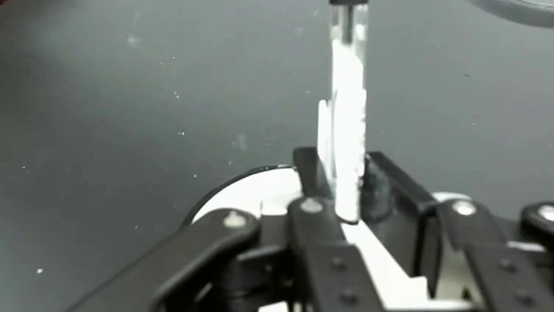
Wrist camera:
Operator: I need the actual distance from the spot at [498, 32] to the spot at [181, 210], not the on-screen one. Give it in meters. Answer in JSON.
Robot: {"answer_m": 0.287}
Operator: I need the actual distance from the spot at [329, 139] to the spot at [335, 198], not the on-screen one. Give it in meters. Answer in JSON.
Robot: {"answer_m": 0.017}
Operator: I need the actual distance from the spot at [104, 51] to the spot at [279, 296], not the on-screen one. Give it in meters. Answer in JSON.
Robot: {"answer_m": 0.319}
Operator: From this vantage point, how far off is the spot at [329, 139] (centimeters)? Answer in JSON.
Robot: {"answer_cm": 15.3}
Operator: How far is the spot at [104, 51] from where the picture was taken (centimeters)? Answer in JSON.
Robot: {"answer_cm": 39.7}
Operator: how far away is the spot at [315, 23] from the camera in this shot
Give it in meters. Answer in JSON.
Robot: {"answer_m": 0.427}
